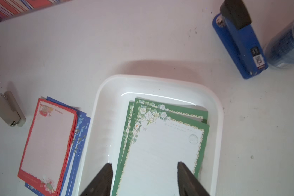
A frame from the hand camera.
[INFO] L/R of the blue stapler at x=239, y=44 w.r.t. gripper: right
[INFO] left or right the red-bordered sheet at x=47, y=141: left
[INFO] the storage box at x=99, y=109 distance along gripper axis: 6.8 inches
